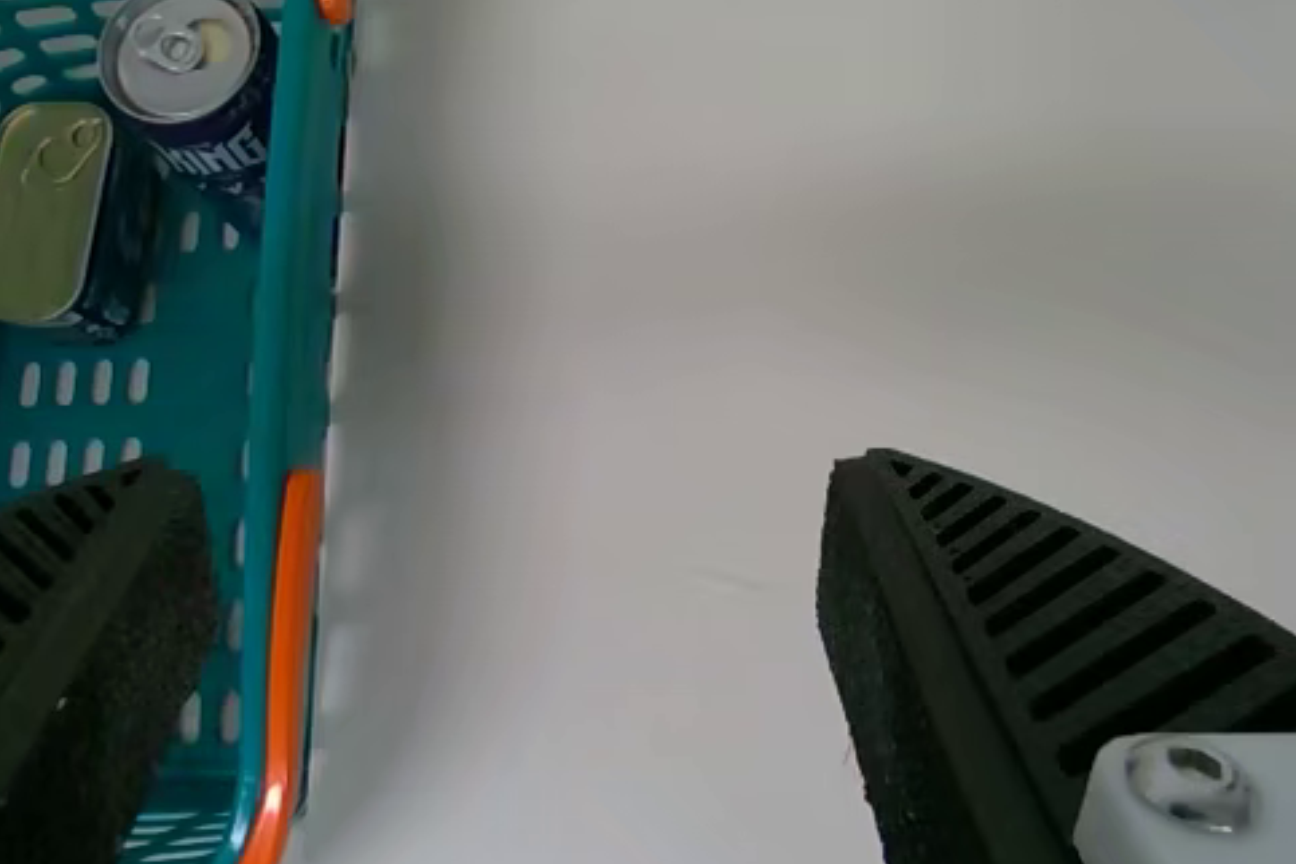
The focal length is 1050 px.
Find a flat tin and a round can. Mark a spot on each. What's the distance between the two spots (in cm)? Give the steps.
Flat tin: pixel (38, 218), depth ≈ 44.5 cm
Round can: pixel (186, 49), depth ≈ 33.6 cm
Offset in the image plane ≈ 11.2 cm
Depth offset = 44.5 − 33.6 = 10.9 cm
Distance = √(offset in the image plane² + depth offset²) = √(11.2² + 10.9²) = 15.6 cm
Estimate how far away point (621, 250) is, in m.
0.319
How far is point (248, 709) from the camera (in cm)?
23.5
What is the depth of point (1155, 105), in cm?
31.4
